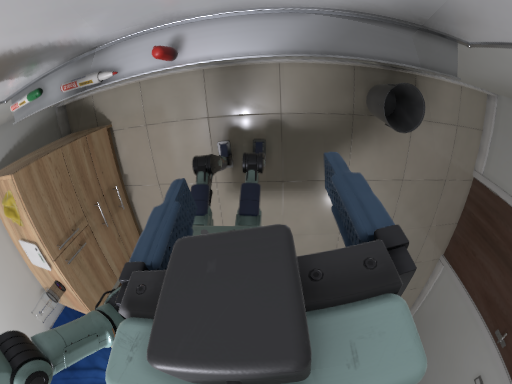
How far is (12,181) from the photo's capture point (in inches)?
22.18

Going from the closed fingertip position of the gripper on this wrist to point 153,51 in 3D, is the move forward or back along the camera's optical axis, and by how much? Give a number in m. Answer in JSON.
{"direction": "forward", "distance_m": 0.050}

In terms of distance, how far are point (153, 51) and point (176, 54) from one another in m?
0.041

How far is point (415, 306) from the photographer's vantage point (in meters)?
1.879

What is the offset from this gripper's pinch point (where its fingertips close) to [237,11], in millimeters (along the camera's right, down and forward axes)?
(-21, -202, 51)

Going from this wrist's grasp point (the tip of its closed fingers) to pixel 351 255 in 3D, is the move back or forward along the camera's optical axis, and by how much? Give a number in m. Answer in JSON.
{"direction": "back", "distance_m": 0.090}

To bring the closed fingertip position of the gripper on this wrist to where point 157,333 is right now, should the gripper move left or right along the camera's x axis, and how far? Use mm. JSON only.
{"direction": "left", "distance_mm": 19}

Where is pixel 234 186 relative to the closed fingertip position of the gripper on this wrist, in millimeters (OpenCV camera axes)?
(-132, -27, 1249)

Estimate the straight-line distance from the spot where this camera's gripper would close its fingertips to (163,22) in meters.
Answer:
0.238

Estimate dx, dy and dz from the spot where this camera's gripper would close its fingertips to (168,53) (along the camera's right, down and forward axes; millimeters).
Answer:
(-103, -156, 66)

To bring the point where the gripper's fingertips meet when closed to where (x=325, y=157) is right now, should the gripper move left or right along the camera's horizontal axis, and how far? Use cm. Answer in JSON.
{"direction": "right", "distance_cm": 4.4}

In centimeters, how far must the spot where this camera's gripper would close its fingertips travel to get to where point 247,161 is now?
71.0

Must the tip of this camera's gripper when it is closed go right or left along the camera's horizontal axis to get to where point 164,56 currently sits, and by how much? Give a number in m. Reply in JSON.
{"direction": "left", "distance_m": 0.106}

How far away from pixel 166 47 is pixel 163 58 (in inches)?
0.56

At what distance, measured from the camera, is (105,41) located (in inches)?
8.68

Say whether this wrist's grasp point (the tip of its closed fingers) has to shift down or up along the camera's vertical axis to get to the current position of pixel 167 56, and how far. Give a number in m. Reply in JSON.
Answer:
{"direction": "up", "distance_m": 0.153}

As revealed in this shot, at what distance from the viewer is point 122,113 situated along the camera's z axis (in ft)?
4.004

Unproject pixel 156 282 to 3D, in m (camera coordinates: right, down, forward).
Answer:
(-0.036, 0.033, 0.073)

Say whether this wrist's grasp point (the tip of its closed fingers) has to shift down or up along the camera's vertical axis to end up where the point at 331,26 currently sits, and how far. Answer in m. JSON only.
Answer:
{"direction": "up", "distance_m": 0.194}
